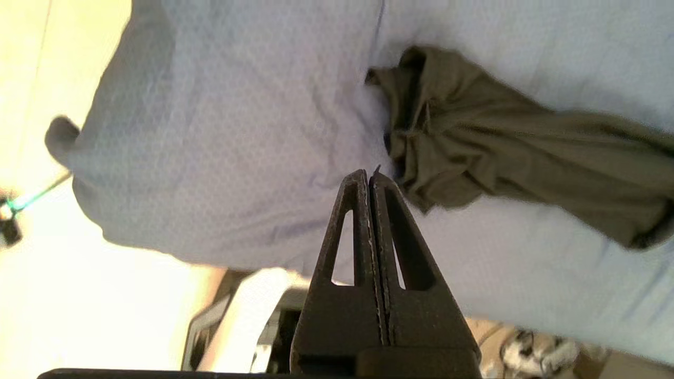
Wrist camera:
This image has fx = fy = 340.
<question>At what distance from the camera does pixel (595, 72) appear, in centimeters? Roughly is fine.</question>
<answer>About 36 centimeters from the camera.</answer>
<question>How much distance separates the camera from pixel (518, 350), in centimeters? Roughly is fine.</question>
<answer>136 centimeters or so.</answer>
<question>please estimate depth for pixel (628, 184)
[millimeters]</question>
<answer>Pixel (628, 184) sits about 358 millimeters away.</answer>
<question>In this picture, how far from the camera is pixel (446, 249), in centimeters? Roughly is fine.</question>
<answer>40 centimeters.</answer>
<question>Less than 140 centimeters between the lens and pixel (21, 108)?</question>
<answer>Yes.</answer>
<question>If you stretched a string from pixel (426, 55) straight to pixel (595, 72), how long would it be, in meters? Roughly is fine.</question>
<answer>Straight line: 0.22 meters.</answer>
